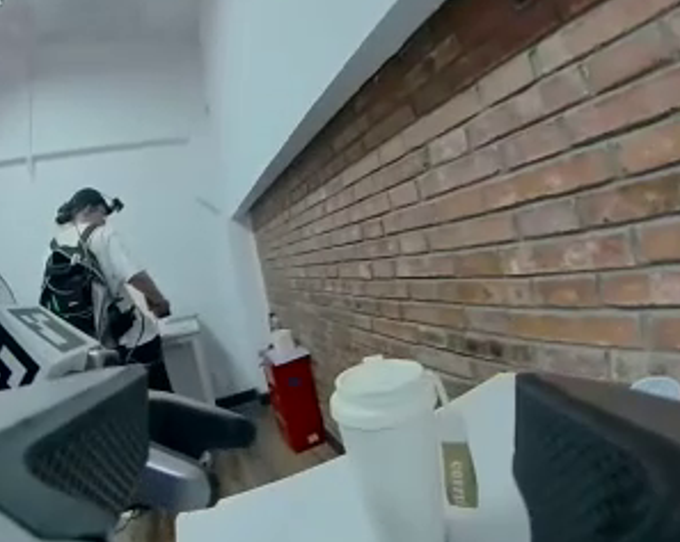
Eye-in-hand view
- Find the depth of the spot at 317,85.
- Roughly 75.4cm
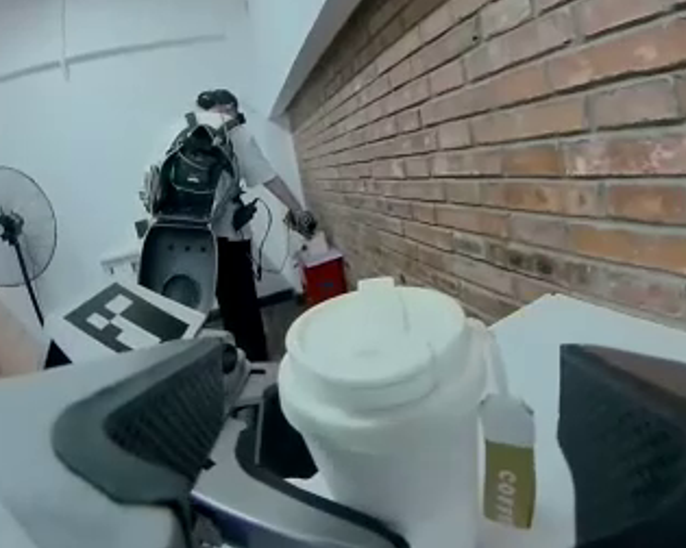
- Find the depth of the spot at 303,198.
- Roughly 230.2cm
